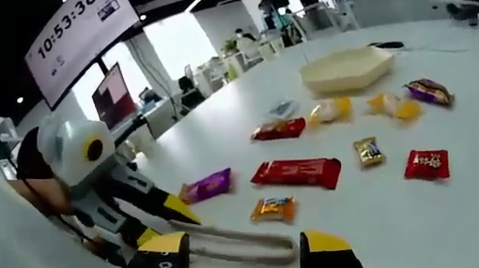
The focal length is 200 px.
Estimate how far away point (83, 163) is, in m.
0.145
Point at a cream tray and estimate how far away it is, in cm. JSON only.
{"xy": [347, 68], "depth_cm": 37.8}
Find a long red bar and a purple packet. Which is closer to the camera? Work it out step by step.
Long red bar: pixel (298, 172), depth ≈ 19.2 cm
Purple packet: pixel (208, 186), depth ≈ 24.6 cm
Depths: 19.2 < 24.6
Closer: long red bar
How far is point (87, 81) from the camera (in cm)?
319.4
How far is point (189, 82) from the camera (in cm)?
249.5
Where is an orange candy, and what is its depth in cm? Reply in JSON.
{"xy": [274, 209], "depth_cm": 17.3}
